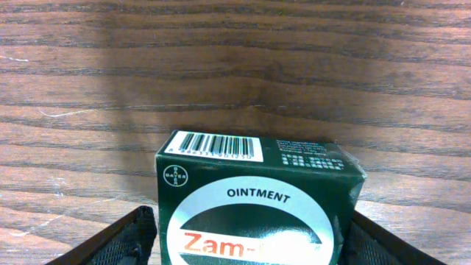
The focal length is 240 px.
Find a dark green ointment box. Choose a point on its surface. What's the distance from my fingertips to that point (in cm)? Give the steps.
Where the fingertips would meet: at (235, 217), depth ~ 9.5 cm
Dark green ointment box: at (259, 193), depth ~ 6.8 cm
Forward = object depth - fingertip depth = 6.8 - 9.5 = -2.7 cm
Right of the fingertips ~ 0.7 cm
Down from the fingertips ~ -1.6 cm
Distance = sqrt(forward**2 + right**2 + down**2) = sqrt((-2.7)**2 + 0.7**2 + (-1.6)**2) = 3.2 cm
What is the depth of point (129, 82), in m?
0.087
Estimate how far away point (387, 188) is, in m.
0.100
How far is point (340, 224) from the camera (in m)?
0.071
